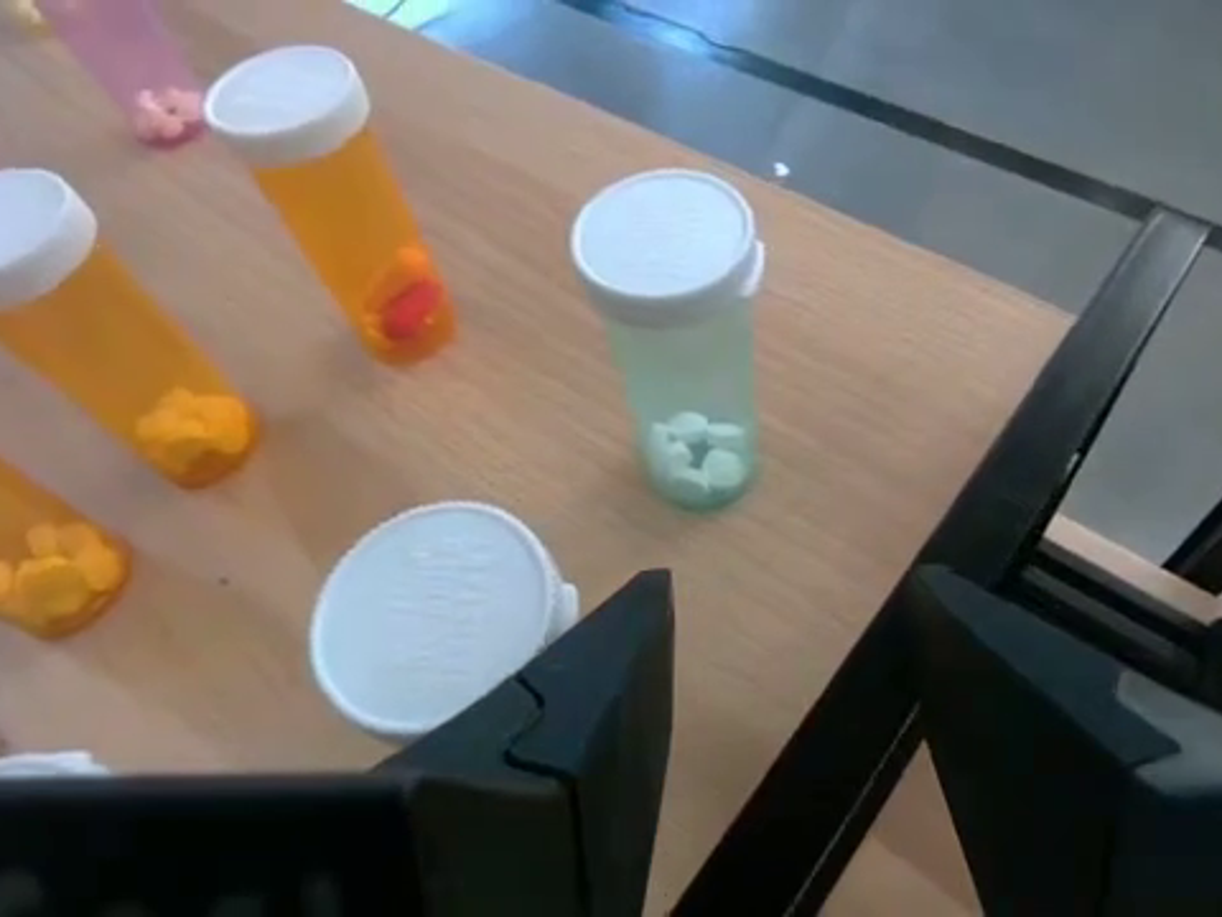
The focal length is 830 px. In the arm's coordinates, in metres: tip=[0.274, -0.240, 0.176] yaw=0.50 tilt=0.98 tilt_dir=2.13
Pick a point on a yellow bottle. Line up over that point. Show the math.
Yellow bottle: at (286, 103)
Spot straight below the gripper: (805, 698)
Gap right in the picture ≈ -0.083 m
Gap up in the picture ≈ 0.081 m
Picture right, in the arm's axes = (cos(yaw), sin(yaw)) = (cos(0.50), sin(0.50)) = (0.878, 0.479)
Picture up, in the arm's axes = (-sin(yaw), cos(yaw)) = (-0.479, 0.878)
Move = gap right × picture right + gap up × picture up = -0.083 × (0.878, 0.479) + 0.081 × (-0.479, 0.878) = (-0.112, 0.031) m
Goal = tip + move = (0.274, -0.240) + (-0.112, 0.031) = (0.162, -0.209) m
Length of the move = √((-0.112)² + 0.031²) = 0.116 m
Already lined up (within 0.02 m)? 0.116 ≥ 0.02, so no
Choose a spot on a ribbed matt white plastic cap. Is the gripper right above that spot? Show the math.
Ribbed matt white plastic cap: at (665, 233)
Spot straight below the gripper: (805, 698)
Gap right in the picture ≈ -0.017 m
Gap up in the picture ≈ 0.044 m
Picture right, in the arm's axes = (cos(yaw), sin(yaw)) = (cos(0.50), sin(0.50)) = (0.878, 0.479)
Picture up, in the arm's axes = (-sin(yaw), cos(yaw)) = (-0.479, 0.878)
Move = gap right × picture right + gap up × picture up = -0.017 × (0.878, 0.479) + 0.044 × (-0.479, 0.878) = (-0.036, 0.030) m
Goal = tip + move = (0.274, -0.240) + (-0.036, 0.030) = (0.238, -0.210) m
Length of the move = √((-0.036)² + 0.030²) = 0.047 m
Lined up (within 0.02 m)? 0.047 ≥ 0.02, so no
